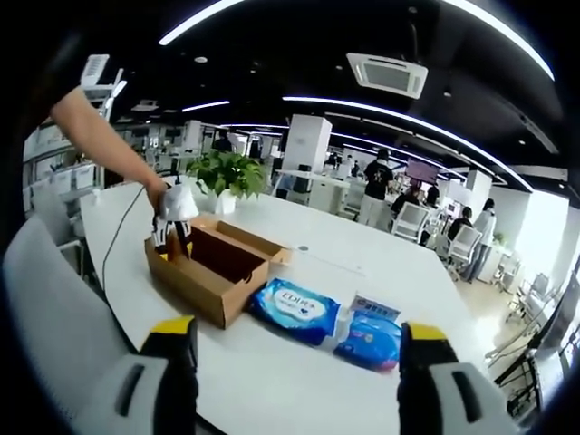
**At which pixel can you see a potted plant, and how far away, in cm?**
column 227, row 177, 76 cm

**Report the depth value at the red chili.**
I can't find the red chili in this picture.

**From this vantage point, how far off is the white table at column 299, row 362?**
It's roughly 28 cm from the lens.

